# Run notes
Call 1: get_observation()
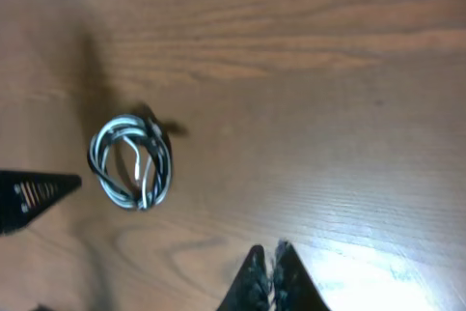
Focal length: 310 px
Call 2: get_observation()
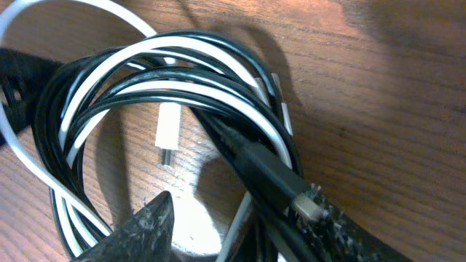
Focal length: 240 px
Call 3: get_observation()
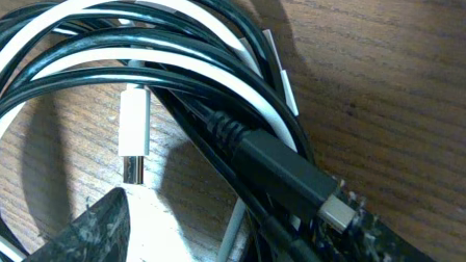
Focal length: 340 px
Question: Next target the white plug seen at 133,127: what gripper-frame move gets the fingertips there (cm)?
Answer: Should be 2.0 cm to the left, 2.8 cm up and 0.5 cm forward.

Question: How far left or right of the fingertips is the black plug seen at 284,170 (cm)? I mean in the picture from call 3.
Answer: Roughly 1.5 cm to the right.

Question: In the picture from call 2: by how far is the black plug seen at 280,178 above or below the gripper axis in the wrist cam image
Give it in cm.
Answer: About 3.0 cm up.

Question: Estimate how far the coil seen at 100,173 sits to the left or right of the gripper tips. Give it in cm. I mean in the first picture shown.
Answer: 21.3 cm to the left, approximately.

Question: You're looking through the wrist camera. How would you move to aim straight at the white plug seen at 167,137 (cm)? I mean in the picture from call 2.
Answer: 3.0 cm to the left and 2.2 cm up, then it's aligned.

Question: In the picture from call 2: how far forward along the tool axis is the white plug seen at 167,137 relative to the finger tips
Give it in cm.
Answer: 2.8 cm from the fingertips.

